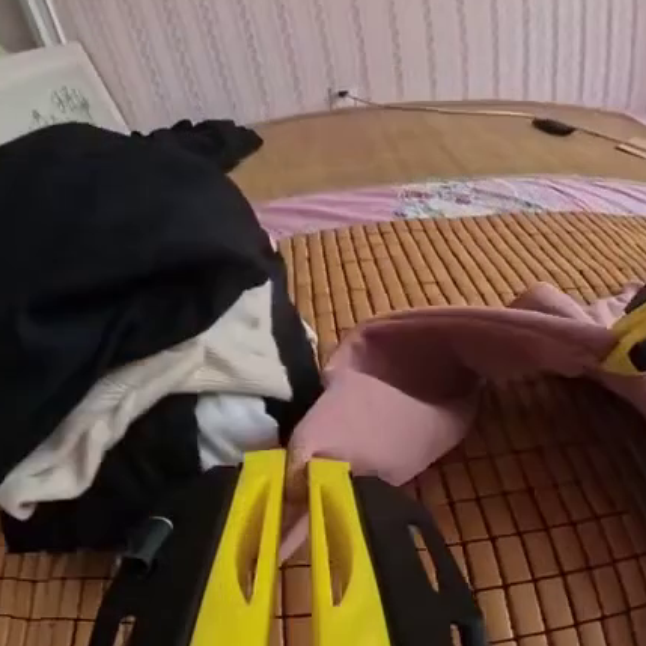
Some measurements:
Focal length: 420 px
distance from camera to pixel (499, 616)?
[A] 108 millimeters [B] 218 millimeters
B
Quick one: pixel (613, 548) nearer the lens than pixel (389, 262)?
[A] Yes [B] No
A
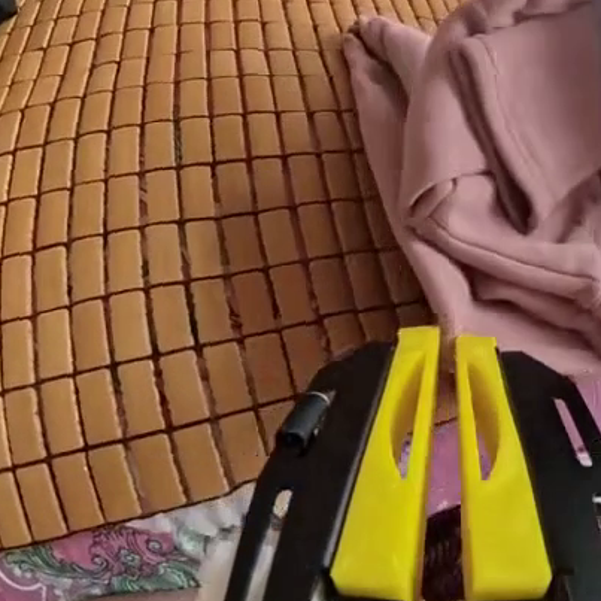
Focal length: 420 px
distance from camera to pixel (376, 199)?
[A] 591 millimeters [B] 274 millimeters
B
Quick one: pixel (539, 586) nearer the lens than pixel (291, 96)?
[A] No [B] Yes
B
